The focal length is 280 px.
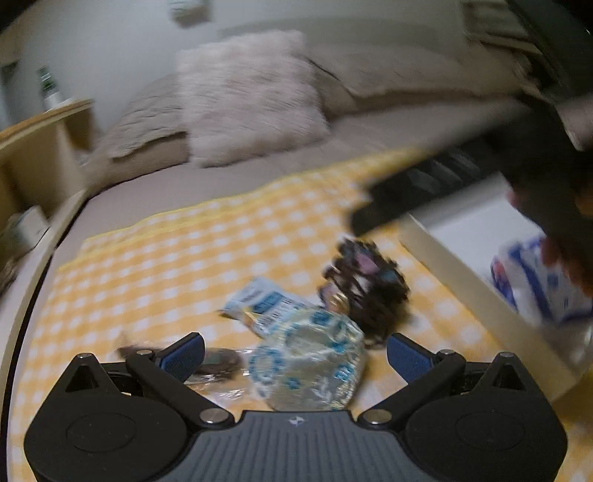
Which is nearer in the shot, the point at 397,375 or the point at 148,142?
the point at 397,375

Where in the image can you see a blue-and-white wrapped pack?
(537, 282)

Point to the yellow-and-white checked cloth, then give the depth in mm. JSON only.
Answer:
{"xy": [167, 259], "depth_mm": 368}

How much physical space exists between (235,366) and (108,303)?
21.8 cm

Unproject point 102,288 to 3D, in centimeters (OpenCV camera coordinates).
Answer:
(-28.2, 2.6, 33.1)

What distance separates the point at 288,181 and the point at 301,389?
39.1 centimetres

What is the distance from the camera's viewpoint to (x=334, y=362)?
0.191m

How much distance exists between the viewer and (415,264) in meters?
0.303

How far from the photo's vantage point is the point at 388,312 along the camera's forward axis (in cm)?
23.0

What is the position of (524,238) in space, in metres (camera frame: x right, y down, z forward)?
(0.326, -0.045, 0.292)

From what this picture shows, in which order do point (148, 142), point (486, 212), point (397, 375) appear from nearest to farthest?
point (397, 375) → point (486, 212) → point (148, 142)

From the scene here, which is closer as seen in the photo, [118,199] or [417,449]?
[417,449]

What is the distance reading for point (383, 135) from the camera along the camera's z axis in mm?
626

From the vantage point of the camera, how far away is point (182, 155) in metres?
0.681

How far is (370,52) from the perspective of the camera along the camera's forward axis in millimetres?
770

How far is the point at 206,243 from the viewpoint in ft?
1.275

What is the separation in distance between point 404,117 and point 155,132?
29.20 inches

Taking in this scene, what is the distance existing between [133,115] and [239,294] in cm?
69.7

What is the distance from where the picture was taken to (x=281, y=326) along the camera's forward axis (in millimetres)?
211
